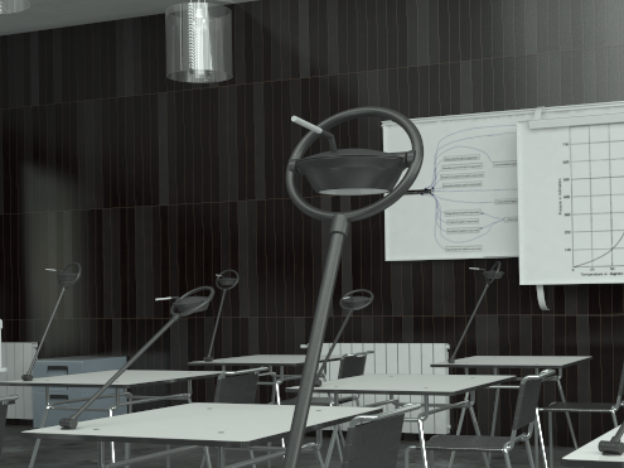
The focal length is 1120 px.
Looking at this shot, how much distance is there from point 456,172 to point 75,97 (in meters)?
3.34

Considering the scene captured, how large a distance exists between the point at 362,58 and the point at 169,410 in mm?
4974

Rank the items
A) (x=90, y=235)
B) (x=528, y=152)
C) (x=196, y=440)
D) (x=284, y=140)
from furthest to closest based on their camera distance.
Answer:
(x=90, y=235), (x=284, y=140), (x=528, y=152), (x=196, y=440)

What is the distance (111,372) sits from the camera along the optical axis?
5584 mm

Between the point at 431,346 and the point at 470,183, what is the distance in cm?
114

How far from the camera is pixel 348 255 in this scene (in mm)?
8025

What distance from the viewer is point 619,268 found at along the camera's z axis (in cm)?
697

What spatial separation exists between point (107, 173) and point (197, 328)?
1.48 metres

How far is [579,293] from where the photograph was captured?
7297 millimetres

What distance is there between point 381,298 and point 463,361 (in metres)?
1.86

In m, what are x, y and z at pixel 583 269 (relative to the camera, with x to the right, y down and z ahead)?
(1.73, 0.22, 7.07)

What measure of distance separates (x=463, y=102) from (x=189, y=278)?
2.49 metres

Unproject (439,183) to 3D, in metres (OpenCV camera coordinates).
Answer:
(0.88, -0.35, 7.72)

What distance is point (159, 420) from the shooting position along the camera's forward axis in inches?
127

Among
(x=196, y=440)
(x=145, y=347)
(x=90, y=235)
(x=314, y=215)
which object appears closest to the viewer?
(x=314, y=215)

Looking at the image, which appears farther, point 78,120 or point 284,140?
point 78,120

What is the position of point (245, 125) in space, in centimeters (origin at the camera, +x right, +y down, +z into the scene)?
(-50, -81, 847)

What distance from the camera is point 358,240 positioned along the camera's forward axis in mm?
8001

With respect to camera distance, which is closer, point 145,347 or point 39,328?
point 145,347

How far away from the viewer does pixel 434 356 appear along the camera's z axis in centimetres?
762

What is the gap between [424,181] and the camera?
7.77m

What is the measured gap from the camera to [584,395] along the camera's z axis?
7.25m

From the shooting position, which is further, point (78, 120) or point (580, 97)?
point (78, 120)
